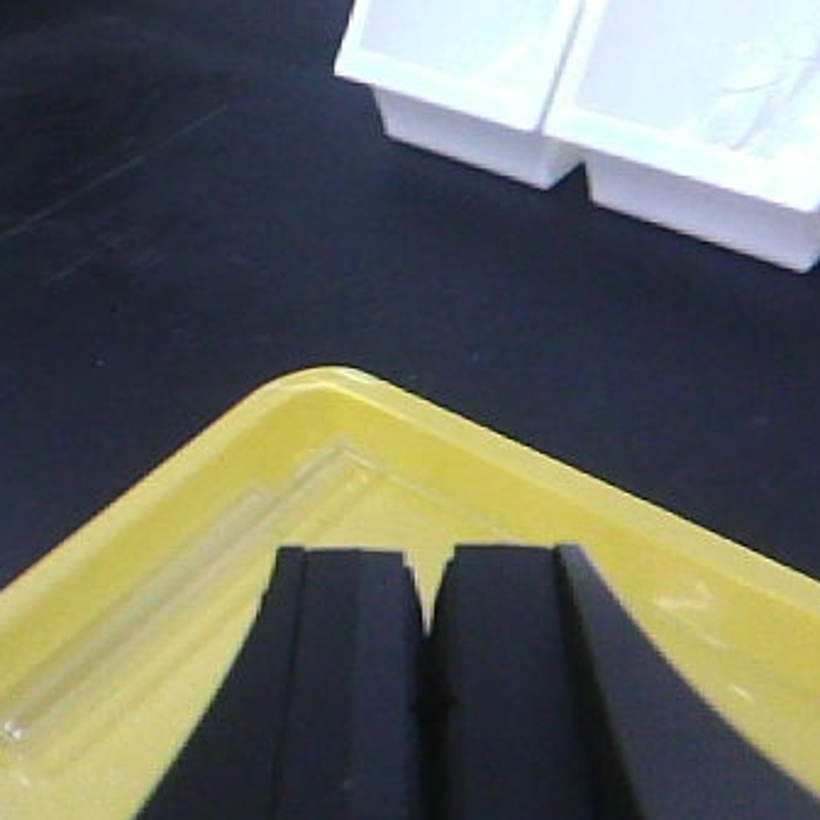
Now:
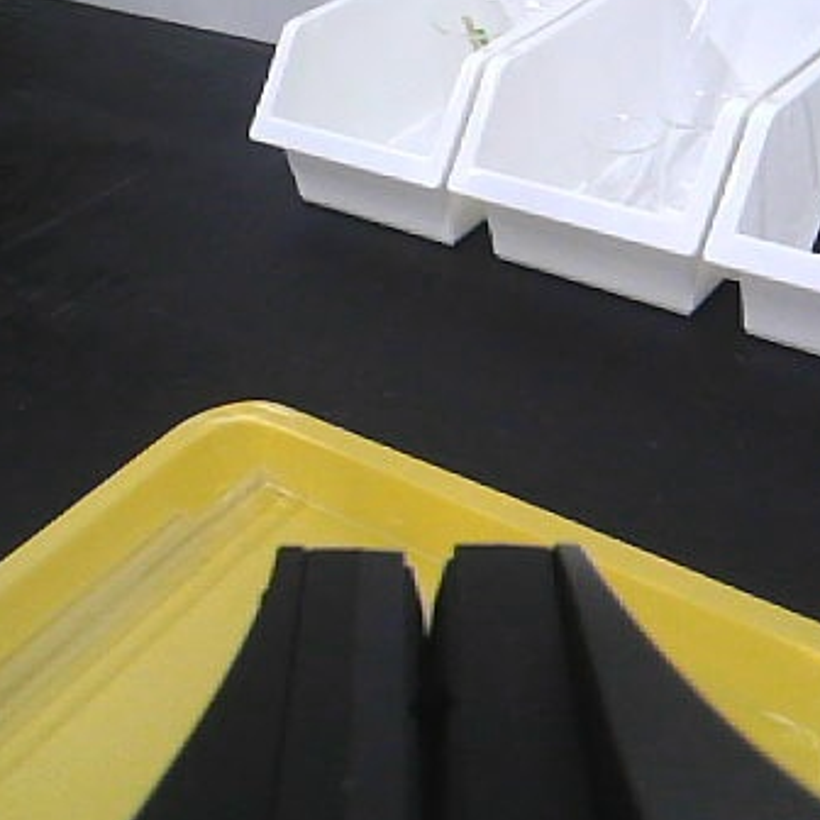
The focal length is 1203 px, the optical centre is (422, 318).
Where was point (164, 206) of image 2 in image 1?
[249, 142]
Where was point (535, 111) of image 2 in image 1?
[640, 44]
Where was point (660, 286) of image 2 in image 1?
[774, 241]
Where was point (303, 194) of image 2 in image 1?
[390, 132]
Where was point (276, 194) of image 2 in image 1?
[363, 132]
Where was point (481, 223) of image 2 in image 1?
[579, 166]
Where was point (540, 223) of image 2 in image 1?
[643, 170]
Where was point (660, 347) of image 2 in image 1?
[771, 310]
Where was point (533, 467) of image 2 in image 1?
[628, 442]
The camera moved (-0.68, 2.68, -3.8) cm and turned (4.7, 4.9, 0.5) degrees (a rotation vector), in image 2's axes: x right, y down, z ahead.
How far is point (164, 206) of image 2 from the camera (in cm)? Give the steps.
In image 1: (249, 142)
Lens distortion: small
Without the rotation = (249, 142) rotated by (-4.7, -4.9, -0.5) degrees = (143, 242)
Disparity in y = 242 - 206 = 36 px
Pixels from centre = 242 - 318 = -76 px
Depth = (focal length * move down - pixels from centre * move ahead) / disparity = (1203 * 2.68 - (-76) * (-3.8)) / 36 = (3224.04 - 288.8) / 36 = 2935.24 / 36 = 81.5 cm
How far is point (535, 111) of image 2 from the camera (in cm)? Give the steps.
In image 1: (640, 44)
Lens distortion: small
Without the rotation = (640, 44) rotated by (-4.7, -4.9, -0.5) degrees = (531, 147)
Disparity in y = 147 - 111 = 36 px
Pixels from centre = 147 - 318 = -171 px
Depth = (focal length * move down - pixels from centre * move ahead) / disparity = (1203 * 2.68 - (-171) * (-3.8)) / 36 = (3224.04 - 649.8) / 36 = 2574.24 / 36 = 71.5 cm
